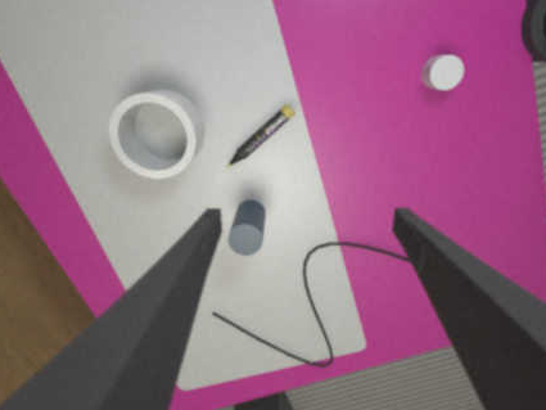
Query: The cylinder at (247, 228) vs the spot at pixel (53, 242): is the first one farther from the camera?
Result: No.
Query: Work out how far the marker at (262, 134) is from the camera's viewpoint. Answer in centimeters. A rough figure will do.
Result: 42 centimeters.
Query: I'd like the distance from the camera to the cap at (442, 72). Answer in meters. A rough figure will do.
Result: 0.37 meters.
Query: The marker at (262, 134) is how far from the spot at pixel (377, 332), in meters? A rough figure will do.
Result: 0.35 meters.
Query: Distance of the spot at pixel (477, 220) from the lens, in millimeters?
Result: 468 millimeters.
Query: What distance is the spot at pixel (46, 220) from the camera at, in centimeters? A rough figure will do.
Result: 49 centimeters.
